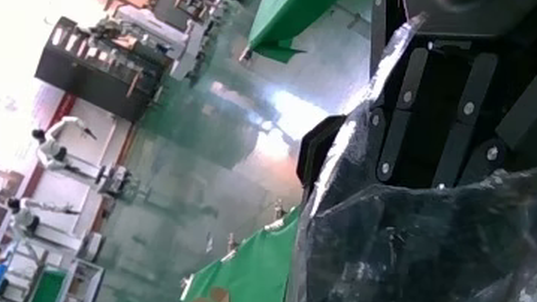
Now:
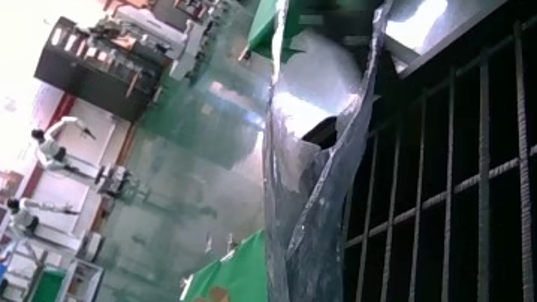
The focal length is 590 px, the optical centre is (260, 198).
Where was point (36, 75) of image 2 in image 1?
[37, 75]
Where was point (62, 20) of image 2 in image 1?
[62, 20]
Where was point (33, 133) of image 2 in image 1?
[34, 133]
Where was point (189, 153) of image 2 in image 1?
[190, 153]
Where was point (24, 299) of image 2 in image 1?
[25, 299]
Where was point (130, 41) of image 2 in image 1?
[131, 41]
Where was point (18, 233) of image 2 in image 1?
[19, 233]
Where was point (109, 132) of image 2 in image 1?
[110, 132]
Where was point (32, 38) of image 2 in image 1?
[32, 38]
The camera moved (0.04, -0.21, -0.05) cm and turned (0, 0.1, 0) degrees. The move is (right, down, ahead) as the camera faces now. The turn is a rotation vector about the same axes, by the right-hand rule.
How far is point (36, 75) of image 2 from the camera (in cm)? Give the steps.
Same point in image 1: (37, 75)
Lens distortion: small
Corrected for the turn = (37, 75) rotated by (0, -0.1, 0) degrees = (36, 75)
Shift in x = 36 - 36 = 0 px, too small to triangulate
Estimated depth ≈ 768.7 cm
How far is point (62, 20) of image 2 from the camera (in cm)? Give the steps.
Same point in image 1: (62, 20)
Lens distortion: small
Corrected for the turn = (62, 20) rotated by (0, -0.1, 0) degrees = (61, 20)
Shift in x = 61 - 62 = -1 px, too small to triangulate
Estimated depth ≈ 752.2 cm
